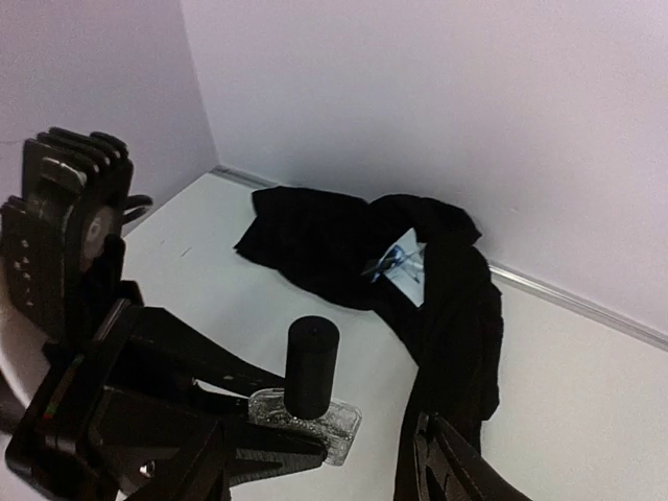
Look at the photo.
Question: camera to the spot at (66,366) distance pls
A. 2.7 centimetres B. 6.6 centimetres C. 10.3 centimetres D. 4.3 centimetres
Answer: C. 10.3 centimetres

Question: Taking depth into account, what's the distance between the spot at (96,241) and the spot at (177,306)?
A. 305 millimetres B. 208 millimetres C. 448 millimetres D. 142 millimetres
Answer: C. 448 millimetres

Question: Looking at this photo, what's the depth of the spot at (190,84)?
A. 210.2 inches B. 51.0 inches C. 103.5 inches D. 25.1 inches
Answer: D. 25.1 inches

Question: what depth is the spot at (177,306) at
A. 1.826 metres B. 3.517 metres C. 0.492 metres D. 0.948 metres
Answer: C. 0.492 metres

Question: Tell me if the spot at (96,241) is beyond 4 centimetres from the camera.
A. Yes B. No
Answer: A. Yes

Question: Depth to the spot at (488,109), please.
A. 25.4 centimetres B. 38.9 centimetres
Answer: B. 38.9 centimetres

